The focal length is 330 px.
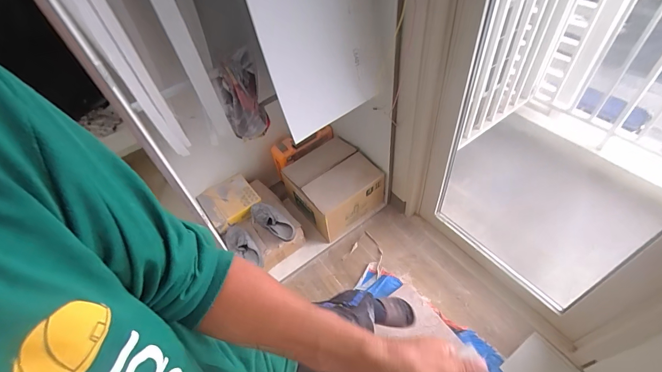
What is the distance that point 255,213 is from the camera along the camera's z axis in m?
1.490

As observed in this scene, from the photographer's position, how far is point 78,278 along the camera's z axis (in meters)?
0.209

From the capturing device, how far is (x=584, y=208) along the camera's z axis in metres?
1.554

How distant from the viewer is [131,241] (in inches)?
9.72

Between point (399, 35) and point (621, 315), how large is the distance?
1.067 metres

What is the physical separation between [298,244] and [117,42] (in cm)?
100.0

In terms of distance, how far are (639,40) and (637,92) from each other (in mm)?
227

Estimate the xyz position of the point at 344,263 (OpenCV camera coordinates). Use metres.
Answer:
(0.061, 0.350, 1.487)

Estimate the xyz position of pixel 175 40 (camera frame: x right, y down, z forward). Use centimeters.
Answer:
(-36.3, -34.0, 77.7)

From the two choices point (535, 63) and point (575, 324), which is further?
point (535, 63)

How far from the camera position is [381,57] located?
1.090m

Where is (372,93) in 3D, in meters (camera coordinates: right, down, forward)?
(0.139, -0.313, 1.118)

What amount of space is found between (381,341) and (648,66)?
190.3 cm

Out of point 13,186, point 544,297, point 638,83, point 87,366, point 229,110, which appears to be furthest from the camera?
point 638,83

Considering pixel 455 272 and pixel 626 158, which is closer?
pixel 455 272

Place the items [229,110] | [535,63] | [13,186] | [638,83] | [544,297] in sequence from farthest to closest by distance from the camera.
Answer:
[535,63], [638,83], [544,297], [229,110], [13,186]

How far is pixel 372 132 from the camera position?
55.84 inches

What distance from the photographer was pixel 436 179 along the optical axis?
147.5 centimetres

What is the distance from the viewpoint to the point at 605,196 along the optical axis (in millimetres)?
1534

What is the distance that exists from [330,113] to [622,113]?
4.976 ft

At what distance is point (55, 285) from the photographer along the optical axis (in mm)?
192

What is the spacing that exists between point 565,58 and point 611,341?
1.444 meters
